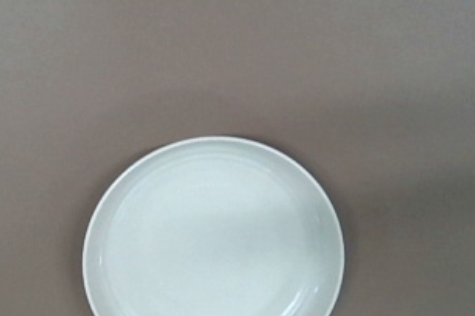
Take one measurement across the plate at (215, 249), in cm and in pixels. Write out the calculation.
Real span ≈ 19.8 cm
Opposite edges: (83, 260), (343, 260)
Span in the image = 343 - 83 = 260 px
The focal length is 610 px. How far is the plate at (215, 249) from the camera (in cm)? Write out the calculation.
Depth = focal length × real span / span in the image = 610 × 19.8 / 260 = 46.5 cm
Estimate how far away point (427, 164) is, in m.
0.47
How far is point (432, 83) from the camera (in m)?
0.45
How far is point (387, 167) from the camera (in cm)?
46.6
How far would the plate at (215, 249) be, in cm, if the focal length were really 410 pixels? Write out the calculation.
Depth = focal length × real span / span in the image = 410 × 19.8 / 260 = 31.2 cm
